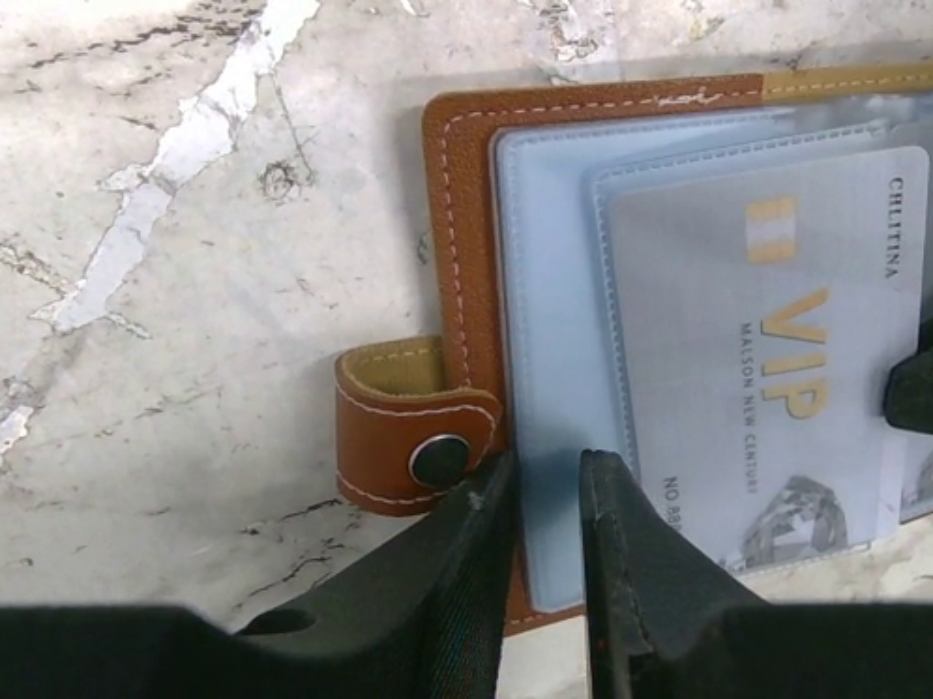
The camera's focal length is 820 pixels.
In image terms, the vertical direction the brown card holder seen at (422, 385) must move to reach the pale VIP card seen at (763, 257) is up.
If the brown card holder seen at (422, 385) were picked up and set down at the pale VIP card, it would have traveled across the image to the right.
